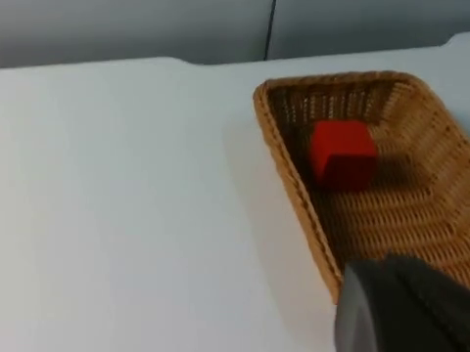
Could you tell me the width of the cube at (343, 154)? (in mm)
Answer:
Around 65 millimetres across.
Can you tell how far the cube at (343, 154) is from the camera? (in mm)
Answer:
About 584 millimetres from the camera.
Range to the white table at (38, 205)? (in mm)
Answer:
Its depth is about 610 millimetres.
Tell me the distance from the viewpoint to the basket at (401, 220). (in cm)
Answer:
I'd estimate 59 centimetres.
